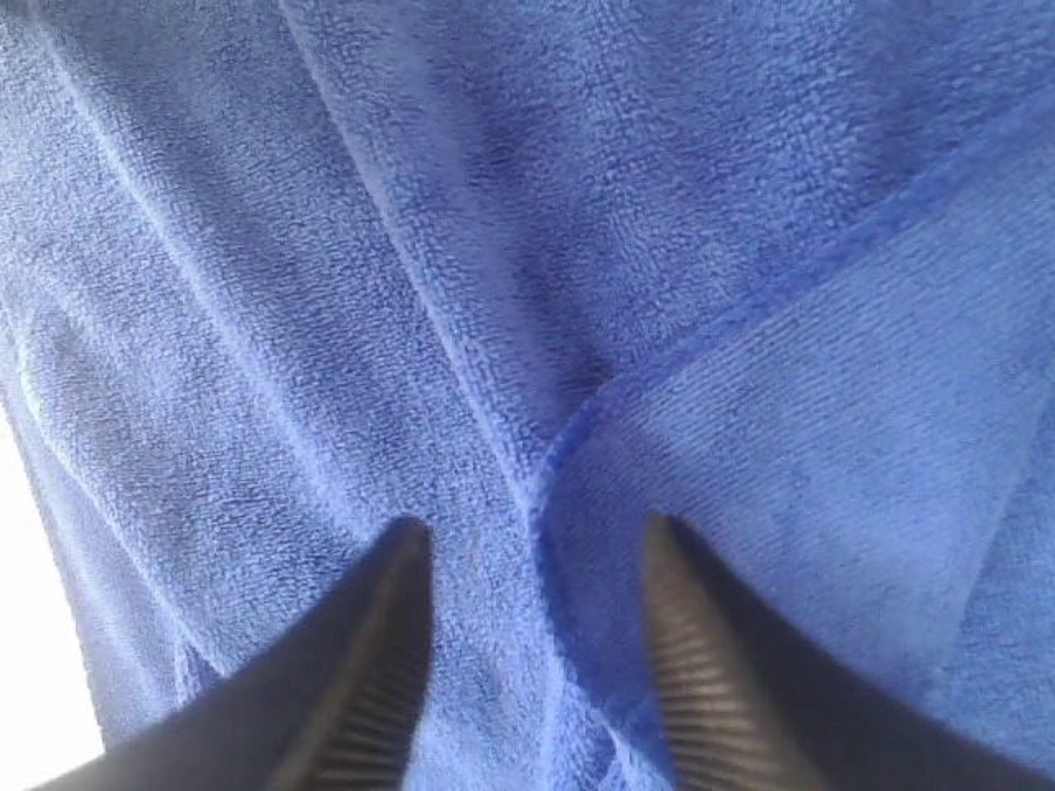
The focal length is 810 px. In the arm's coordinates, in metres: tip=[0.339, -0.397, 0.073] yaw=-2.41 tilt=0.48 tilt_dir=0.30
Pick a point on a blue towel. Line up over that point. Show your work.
Blue towel: at (533, 272)
Spot straight below the gripper: (560, 551)
Error right in the picture ≈ -0.011 m
Error up in the picture ≈ 0.043 m
Picture right, in the arm's axes = (cos(yaw), sin(yaw)) = (cos(-2.41), sin(-2.41)) = (-0.744, -0.668)
Picture up, in the arm's axes = (-sin(yaw), cos(yaw)) = (0.668, -0.744)
Move = error right × picture right + error up × picture up = -0.011 × (-0.744, -0.668) + 0.043 × (0.668, -0.744) = (0.037, -0.025) m
New position = tip + move = (0.339, -0.397) + (0.037, -0.025) = (0.376, -0.422) m
Length of the move = √(0.037² + (-0.025)²) = 0.045 m
Lined up before moving (within 0.02 m)? 0.045 ≥ 0.02, so no
